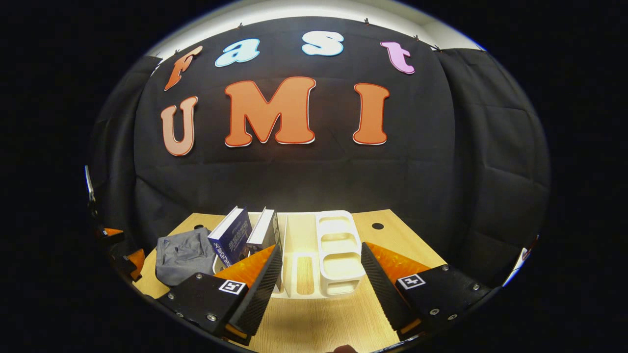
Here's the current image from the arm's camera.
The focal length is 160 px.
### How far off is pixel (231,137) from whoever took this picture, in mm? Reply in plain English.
Looking through the camera, pixel (231,137) is about 552 millimetres away.

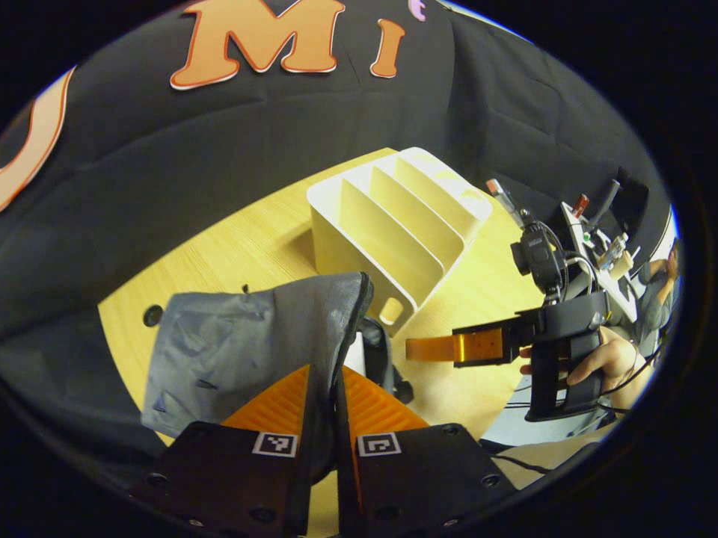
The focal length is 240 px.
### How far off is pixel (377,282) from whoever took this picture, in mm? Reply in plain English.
Looking through the camera, pixel (377,282) is about 351 millimetres away.

